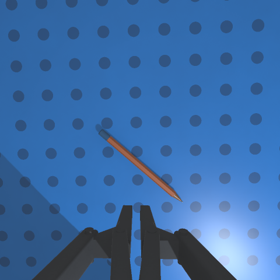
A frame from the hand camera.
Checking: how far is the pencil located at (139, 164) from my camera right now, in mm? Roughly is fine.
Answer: around 313 mm
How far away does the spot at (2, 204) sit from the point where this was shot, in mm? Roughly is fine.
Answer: around 330 mm
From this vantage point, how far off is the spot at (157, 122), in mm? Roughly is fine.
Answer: around 316 mm
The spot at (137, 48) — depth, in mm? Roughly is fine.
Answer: around 306 mm
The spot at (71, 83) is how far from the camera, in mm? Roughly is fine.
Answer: around 312 mm
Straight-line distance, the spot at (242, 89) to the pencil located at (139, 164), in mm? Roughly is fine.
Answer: around 169 mm
